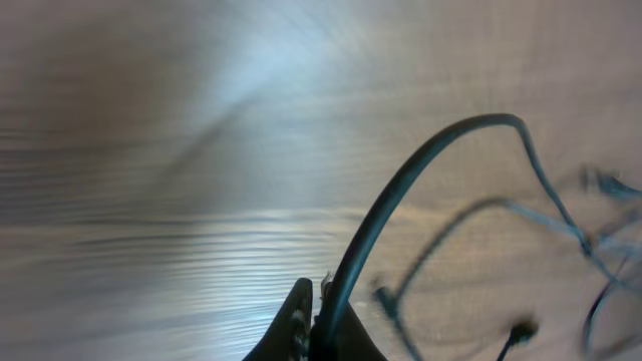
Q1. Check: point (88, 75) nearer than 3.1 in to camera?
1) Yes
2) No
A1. 2

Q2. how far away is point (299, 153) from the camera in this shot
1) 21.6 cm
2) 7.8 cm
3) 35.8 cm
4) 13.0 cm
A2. 1

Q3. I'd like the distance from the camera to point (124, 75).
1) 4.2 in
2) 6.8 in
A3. 2

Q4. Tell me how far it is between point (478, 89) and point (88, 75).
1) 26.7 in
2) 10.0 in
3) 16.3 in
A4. 2

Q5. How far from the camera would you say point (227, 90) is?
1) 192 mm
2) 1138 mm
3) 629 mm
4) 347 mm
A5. 1

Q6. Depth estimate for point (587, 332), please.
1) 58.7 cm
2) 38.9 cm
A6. 2

